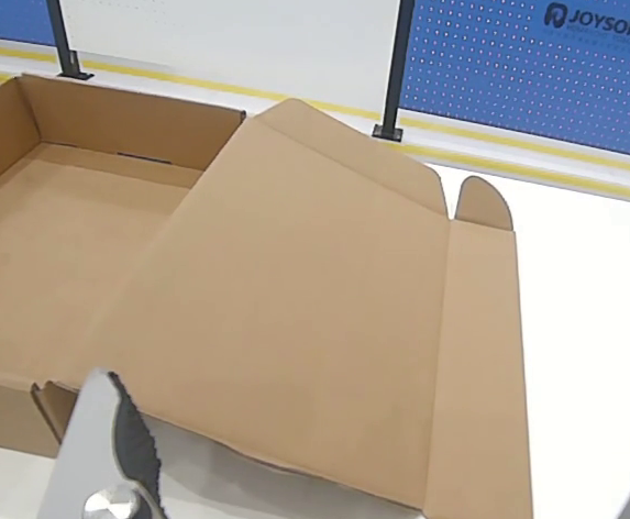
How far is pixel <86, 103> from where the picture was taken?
53.4cm, roughly.
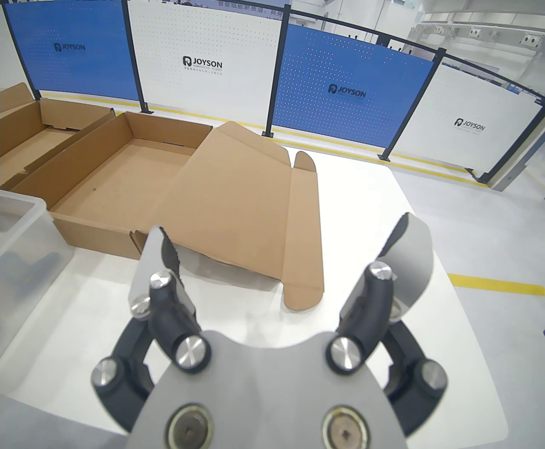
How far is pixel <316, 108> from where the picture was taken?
222.8cm, roughly.
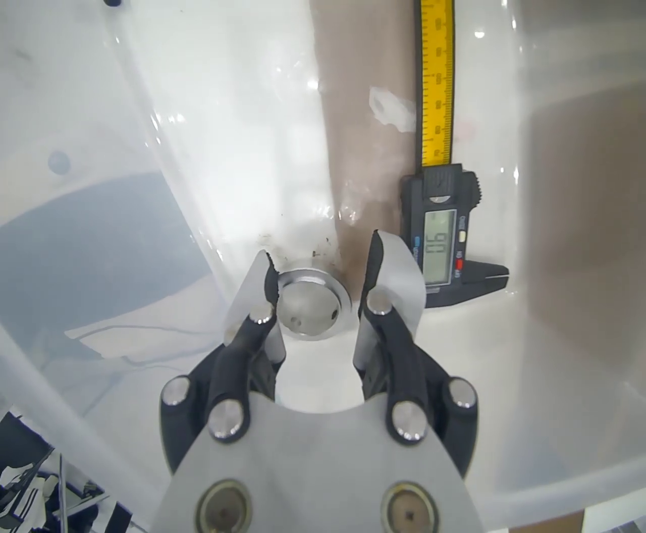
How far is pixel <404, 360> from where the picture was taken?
7.0cm, roughly.
